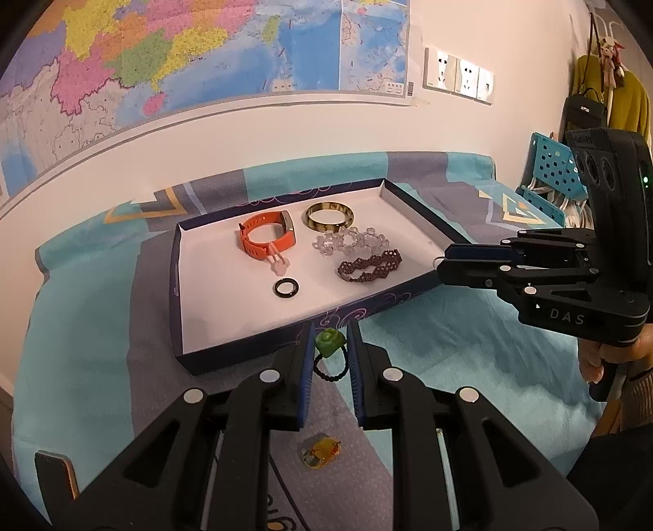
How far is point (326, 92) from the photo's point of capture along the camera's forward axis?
0.321m

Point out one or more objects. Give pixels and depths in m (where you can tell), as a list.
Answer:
- tray (212, 355): 0.153 m
- gold bangle (328, 215)
- dark purple beaded bracelet (369, 268)
- orange watch band (267, 239)
- small black ring (287, 288)
- clear crystal bracelet (351, 242)

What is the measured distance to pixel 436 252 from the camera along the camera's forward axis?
0.910 feet

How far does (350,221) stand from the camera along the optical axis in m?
0.302

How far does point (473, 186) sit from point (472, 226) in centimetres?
17.8

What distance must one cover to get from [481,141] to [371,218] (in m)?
0.459

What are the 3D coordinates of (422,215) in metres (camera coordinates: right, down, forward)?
(0.121, -0.063, 0.306)

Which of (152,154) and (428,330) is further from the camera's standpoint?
(152,154)

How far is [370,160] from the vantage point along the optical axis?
1.346 feet

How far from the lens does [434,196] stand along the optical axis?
1.243ft

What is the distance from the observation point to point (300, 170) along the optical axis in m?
0.370

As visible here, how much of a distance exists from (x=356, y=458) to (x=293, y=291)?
0.149 metres

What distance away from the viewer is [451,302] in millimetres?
222

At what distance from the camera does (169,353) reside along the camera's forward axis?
0.169m

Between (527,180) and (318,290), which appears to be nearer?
(318,290)

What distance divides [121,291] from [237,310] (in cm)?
16.0

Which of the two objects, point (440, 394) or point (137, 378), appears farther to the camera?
point (137, 378)

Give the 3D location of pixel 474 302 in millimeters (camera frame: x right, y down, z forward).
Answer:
(148, 40, 221)
